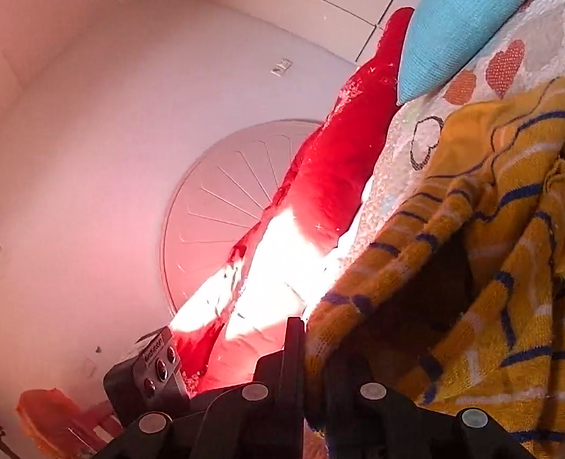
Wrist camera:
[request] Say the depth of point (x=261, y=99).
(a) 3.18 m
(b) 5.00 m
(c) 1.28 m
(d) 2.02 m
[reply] d
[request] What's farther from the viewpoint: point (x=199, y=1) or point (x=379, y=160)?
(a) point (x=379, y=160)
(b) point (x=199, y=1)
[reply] b
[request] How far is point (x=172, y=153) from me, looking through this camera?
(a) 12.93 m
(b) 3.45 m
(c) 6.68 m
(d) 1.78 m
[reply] d
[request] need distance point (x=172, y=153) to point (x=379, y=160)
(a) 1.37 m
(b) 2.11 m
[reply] a
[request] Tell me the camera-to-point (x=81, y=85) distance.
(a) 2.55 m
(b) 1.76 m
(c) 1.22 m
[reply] b
